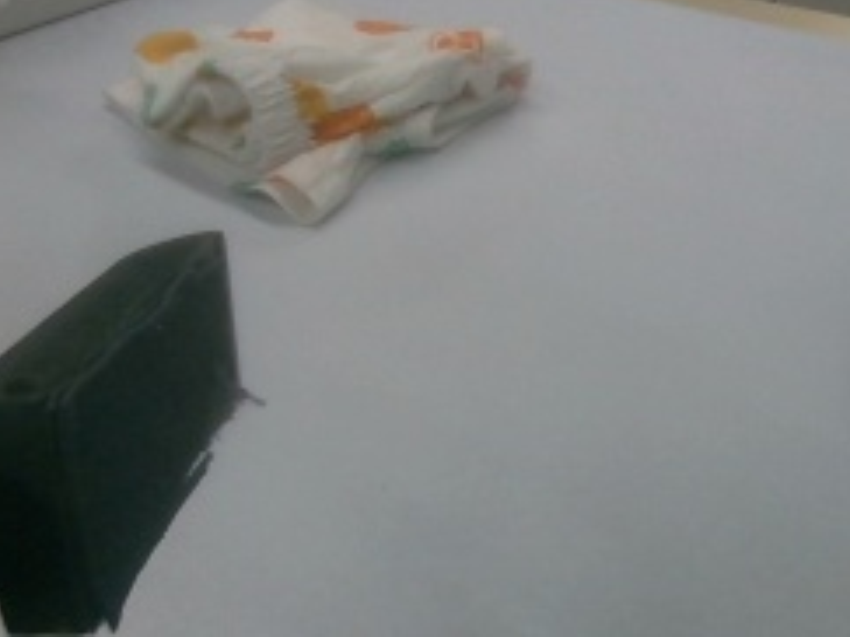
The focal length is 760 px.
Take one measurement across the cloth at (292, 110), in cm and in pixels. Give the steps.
Physical span ~ 15.5 cm
Opposite edges: (118, 84), (456, 135)
Span in the image = sqrt((456 - 118)**2 + (135 - 84)**2) = 342 px
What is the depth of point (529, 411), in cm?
20.1
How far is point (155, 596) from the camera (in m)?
0.161
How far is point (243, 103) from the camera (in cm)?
27.4
